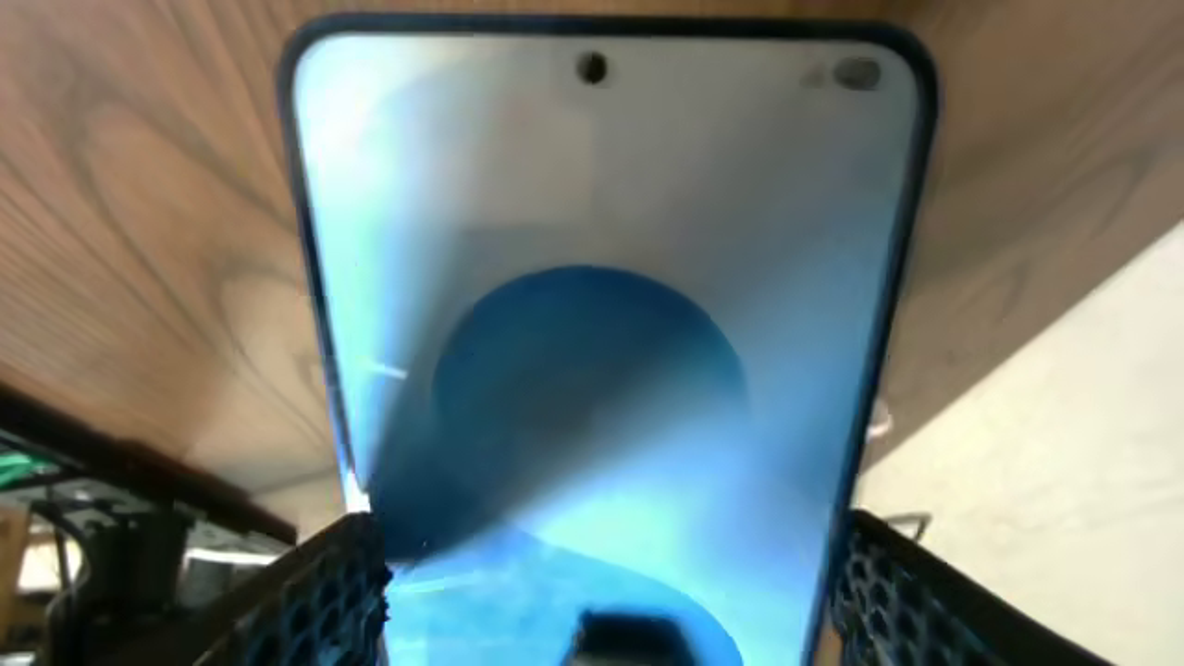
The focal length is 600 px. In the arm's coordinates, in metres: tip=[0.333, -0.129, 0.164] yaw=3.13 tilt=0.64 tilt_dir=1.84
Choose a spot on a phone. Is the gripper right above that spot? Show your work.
Phone: at (605, 193)
Going straight down, the gripper lands at: (590, 546)
Gap right in the picture ≈ 0.007 m
Gap up in the picture ≈ 0.047 m
Picture right, in the arm's axes = (cos(yaw), sin(yaw)) = (cos(3.13), sin(3.13)) = (-1.000, 0.012)
Picture up, in the arm's axes = (-sin(yaw), cos(yaw)) = (-0.012, -1.000)
Move = gap right × picture right + gap up × picture up = 0.007 × (-1.000, 0.012) + 0.047 × (-0.012, -1.000) = (-0.008, -0.047) m
Goal = tip + move = (0.333, -0.129) + (-0.008, -0.047) = (0.325, -0.176) m
Distance to move = √((-0.008)² + (-0.047)²) = 0.048 m
Lined up (within 0.02 m)? 0.048 ≥ 0.02, so no
